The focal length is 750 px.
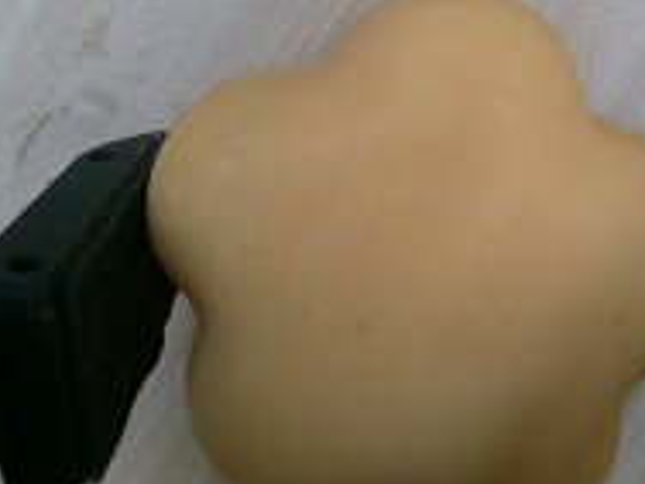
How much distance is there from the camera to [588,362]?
7.4 centimetres

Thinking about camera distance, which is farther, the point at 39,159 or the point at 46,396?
the point at 39,159

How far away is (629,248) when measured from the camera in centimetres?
7.3

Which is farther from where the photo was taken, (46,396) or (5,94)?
(5,94)

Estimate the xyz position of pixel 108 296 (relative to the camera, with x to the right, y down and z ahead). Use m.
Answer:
(-0.022, 0.005, 0.078)

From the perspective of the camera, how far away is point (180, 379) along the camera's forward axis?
11.7 cm

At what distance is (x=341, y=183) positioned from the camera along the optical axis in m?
0.074

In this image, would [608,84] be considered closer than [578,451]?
No

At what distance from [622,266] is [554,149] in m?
0.014

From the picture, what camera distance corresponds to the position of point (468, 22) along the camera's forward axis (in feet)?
0.246

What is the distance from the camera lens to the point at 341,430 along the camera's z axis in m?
0.075

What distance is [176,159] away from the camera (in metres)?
0.078

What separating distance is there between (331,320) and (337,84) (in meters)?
0.024

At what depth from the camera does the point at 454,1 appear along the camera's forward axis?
0.076 metres

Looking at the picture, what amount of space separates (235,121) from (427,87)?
20 mm

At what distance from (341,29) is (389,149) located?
0.048m

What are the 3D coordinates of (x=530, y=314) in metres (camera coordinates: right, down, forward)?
(0.021, 0.007, 0.073)
